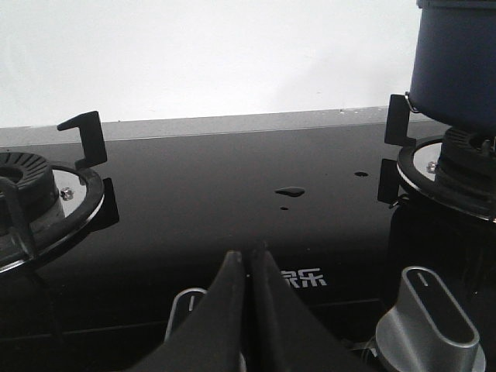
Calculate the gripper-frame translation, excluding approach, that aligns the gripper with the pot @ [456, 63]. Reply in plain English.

The sideways and vertical offset from the gripper's axis to the pot is 146 mm right and 48 mm up.

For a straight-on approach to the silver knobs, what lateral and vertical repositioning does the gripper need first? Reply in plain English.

The planar move that aligns the end effector with the silver knobs is 68 mm right and 33 mm down.

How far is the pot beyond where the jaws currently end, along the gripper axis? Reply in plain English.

Ignoring sideways offset, the pot is ahead of the fingertips along the gripper's pointing direction by 175 mm.

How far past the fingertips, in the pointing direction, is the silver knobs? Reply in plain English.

To be level with the silver knobs, the gripper must still advance 18 mm.

